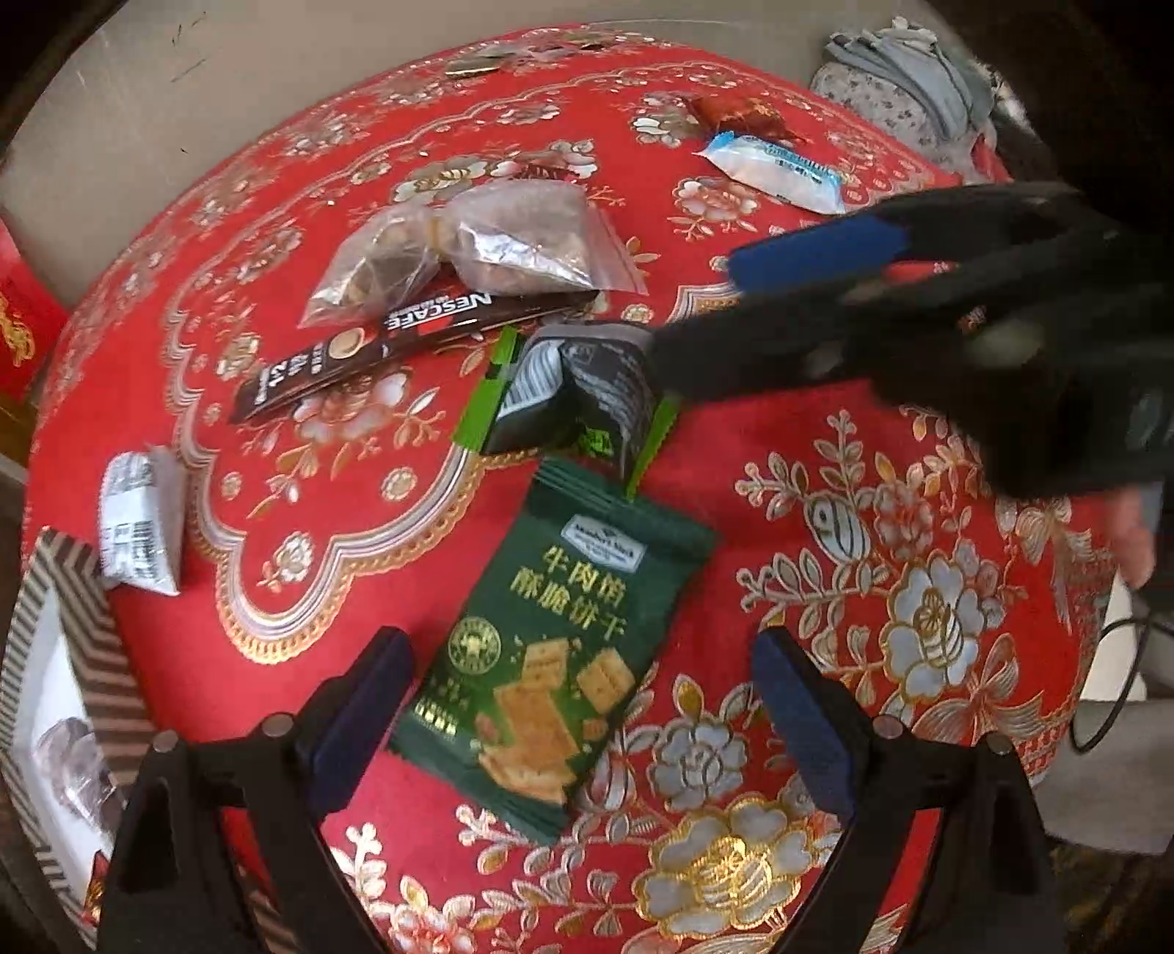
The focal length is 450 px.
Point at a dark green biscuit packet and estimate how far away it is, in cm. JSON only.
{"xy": [560, 630], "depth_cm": 10.7}
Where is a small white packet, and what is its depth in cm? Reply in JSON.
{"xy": [752, 160], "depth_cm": 17.0}
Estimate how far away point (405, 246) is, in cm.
12.7
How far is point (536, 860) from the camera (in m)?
0.10
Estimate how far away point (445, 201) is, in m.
0.18
